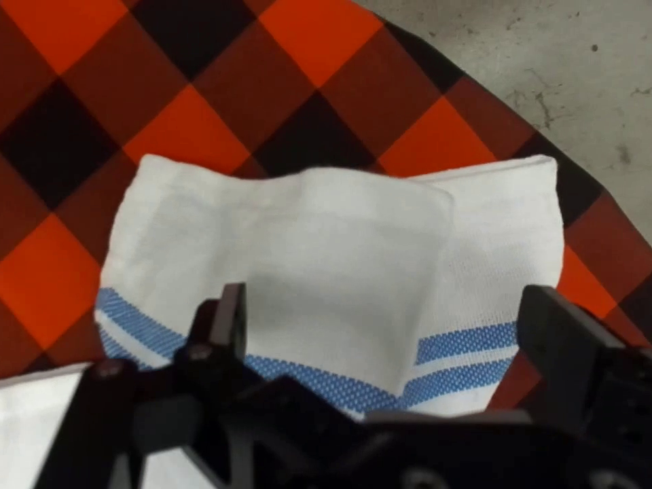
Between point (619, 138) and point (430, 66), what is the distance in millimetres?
938

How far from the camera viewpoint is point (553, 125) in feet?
3.26

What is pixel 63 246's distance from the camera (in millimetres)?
205

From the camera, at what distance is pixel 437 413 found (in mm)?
210

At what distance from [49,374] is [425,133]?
19.2 centimetres

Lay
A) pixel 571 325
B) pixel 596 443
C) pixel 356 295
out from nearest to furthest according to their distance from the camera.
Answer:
1. pixel 596 443
2. pixel 571 325
3. pixel 356 295

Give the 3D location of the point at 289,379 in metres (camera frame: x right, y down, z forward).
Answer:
(-0.007, 0.027, 0.100)

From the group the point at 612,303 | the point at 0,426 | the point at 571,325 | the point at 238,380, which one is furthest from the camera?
the point at 612,303

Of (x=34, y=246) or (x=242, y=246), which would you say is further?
(x=34, y=246)

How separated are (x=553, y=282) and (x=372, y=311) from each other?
0.10 metres

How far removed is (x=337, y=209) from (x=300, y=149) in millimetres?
67

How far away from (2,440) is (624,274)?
27.7 centimetres

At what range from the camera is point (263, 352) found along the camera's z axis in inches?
6.48

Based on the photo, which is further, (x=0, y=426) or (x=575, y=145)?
(x=575, y=145)

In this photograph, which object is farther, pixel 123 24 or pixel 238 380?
pixel 123 24

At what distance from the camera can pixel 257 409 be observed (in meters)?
0.09

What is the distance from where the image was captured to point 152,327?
17.6 cm

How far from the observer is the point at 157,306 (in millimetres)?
179

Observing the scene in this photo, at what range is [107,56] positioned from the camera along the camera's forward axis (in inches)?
8.10

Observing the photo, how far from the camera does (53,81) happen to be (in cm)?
20.3

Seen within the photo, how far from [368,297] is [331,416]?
73mm

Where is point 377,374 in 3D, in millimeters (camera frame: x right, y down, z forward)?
(16, 42, 161)

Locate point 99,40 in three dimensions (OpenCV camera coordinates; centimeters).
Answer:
(-9.6, -8.7, 20.5)
